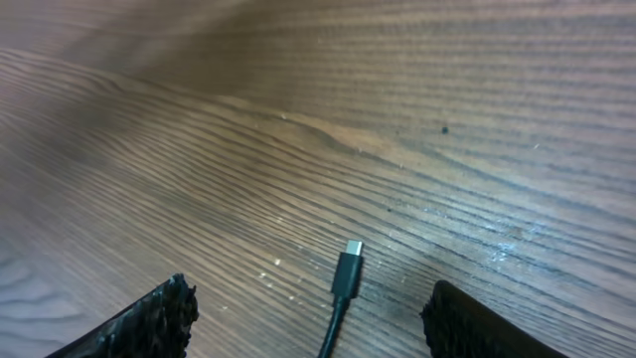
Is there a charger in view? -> yes
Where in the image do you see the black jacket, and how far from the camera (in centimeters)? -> No black jacket in view, so I can't say.
